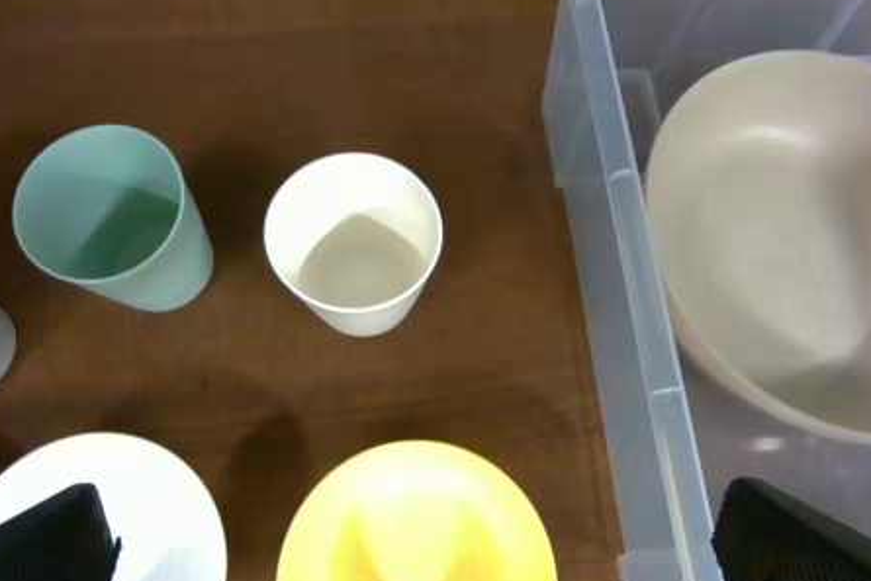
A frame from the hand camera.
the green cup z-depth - 34 cm
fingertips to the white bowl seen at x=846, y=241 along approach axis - 27 cm
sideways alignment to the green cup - left by 17 cm
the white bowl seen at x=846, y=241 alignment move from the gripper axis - right by 25 cm and down by 6 cm
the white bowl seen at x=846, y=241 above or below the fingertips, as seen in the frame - above
